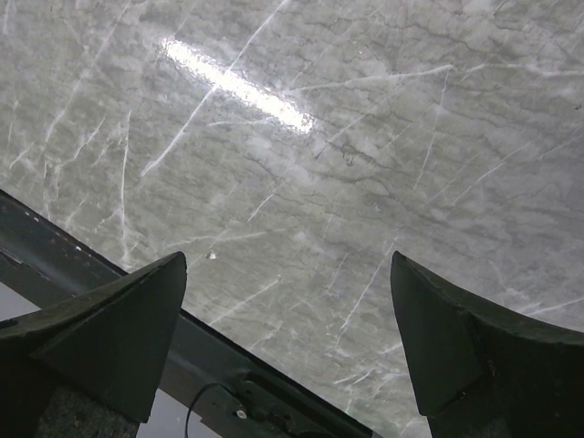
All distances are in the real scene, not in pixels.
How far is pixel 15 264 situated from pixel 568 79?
0.488m

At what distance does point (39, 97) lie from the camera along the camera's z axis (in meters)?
0.281

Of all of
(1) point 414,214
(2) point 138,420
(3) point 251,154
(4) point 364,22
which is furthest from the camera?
(3) point 251,154

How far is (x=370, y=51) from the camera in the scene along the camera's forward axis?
19.0cm

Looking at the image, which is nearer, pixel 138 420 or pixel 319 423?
pixel 138 420

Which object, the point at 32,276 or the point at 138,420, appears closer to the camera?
the point at 138,420

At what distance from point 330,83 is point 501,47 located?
3.38 inches

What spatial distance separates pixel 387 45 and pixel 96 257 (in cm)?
30.8

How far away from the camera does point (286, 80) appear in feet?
0.693

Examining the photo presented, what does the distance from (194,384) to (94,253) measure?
16.1 centimetres

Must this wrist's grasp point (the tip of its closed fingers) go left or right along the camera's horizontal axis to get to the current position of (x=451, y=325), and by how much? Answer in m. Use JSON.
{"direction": "right", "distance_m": 0.043}

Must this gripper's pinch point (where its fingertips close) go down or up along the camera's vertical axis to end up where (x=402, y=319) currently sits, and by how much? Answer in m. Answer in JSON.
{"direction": "down", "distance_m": 0.019}

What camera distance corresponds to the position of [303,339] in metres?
0.287

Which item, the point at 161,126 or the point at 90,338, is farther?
the point at 161,126

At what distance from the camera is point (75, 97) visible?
269 mm

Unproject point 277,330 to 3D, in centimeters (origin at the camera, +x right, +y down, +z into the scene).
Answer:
(-1.7, 9.3, 29.2)

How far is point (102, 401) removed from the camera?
8.8 centimetres

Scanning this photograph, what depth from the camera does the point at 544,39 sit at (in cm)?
16.4

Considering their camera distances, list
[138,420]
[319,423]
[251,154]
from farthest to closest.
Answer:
[319,423]
[251,154]
[138,420]

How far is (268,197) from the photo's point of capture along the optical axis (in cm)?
24.6

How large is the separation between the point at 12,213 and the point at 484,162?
415 millimetres

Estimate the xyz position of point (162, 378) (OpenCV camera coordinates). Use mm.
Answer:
(-141, 166, 367)

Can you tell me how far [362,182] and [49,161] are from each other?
0.884ft

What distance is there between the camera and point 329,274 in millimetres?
254

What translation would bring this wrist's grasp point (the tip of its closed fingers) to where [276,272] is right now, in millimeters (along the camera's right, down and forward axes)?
(-12, 23, 120)

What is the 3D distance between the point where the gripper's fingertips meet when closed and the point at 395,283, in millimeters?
45

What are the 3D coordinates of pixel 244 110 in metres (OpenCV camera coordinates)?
(-0.035, -0.068, 0.228)
